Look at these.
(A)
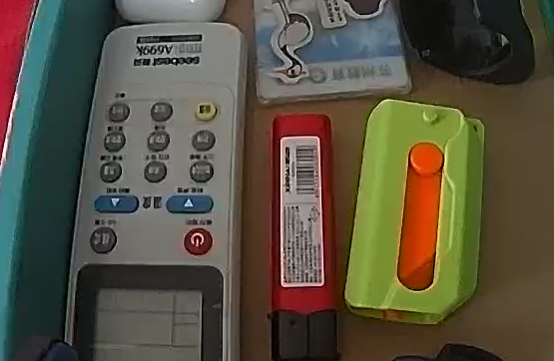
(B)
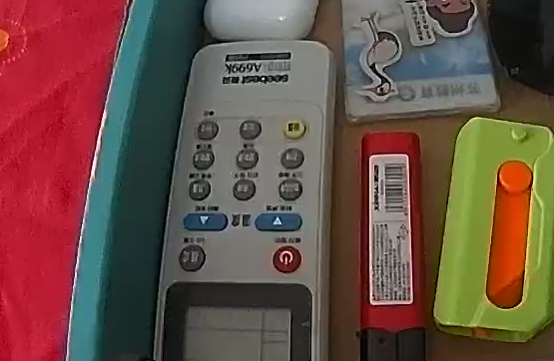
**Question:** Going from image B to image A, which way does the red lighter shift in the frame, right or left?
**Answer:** Left.

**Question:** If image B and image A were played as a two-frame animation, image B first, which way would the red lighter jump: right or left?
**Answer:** Left.

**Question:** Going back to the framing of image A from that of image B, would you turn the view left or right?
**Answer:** Right.

